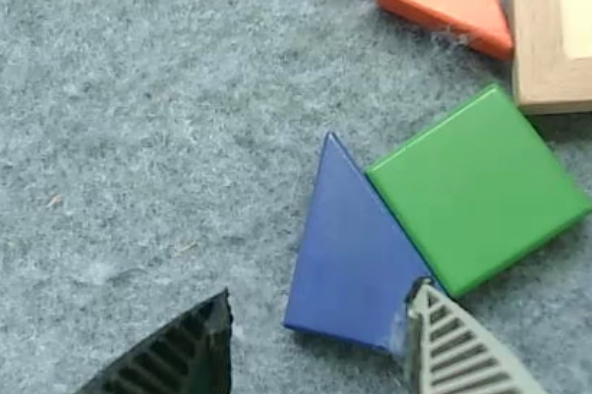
[request] Cropping in from just one edge, from which edge, top or bottom, would the green square survive longer than the blue triangle?
[reply] Bottom.
[request] Within the frame, could more equal-width items be lined up side by side to the right of the green square than to its left?
[reply] No.
[request] Is a rightward move in the image the correct choice for getting from the blue triangle to the green square?
[reply] Yes.
